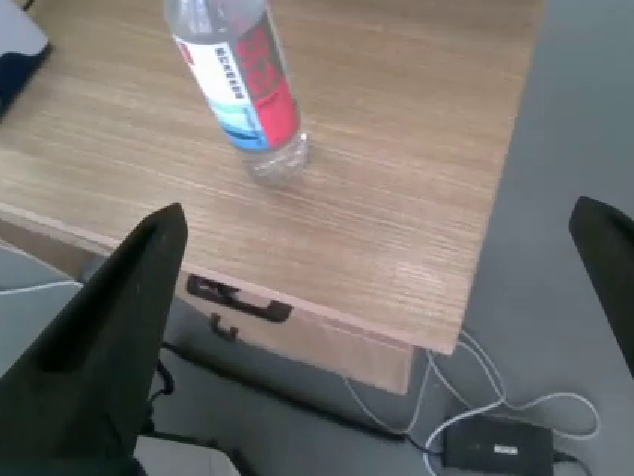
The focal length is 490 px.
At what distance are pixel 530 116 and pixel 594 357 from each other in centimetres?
64.3

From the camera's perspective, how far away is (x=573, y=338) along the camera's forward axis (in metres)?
1.06

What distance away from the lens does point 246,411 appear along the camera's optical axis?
1064 millimetres

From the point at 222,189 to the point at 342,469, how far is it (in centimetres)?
78.5

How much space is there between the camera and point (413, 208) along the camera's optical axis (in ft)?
1.26

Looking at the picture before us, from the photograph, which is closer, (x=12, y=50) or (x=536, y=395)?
(x=12, y=50)

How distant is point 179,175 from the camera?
0.42m

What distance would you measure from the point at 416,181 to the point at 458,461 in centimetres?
76.0

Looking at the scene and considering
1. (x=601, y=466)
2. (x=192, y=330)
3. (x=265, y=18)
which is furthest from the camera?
(x=192, y=330)

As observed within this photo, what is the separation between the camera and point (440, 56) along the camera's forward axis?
44.5 cm

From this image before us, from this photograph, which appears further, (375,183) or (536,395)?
(536,395)

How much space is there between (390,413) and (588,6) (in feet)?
4.20

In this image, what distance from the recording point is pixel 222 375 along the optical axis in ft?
3.61

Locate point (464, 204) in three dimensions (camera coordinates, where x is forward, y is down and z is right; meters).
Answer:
(0.382, -0.027, 0.116)

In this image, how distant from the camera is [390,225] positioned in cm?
38.2

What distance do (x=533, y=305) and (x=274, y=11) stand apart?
902 mm

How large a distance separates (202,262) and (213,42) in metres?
0.18

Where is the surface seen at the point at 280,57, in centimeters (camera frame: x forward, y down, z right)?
(31.0, -11.2, -2.2)

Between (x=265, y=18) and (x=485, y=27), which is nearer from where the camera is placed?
(x=265, y=18)

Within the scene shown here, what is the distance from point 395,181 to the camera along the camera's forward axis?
0.40 meters

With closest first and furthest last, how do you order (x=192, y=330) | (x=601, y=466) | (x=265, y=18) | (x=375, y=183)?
1. (x=265, y=18)
2. (x=375, y=183)
3. (x=601, y=466)
4. (x=192, y=330)

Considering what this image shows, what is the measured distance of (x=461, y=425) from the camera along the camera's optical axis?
3.213ft

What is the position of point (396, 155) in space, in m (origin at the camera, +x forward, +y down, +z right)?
(0.407, -0.068, 0.066)
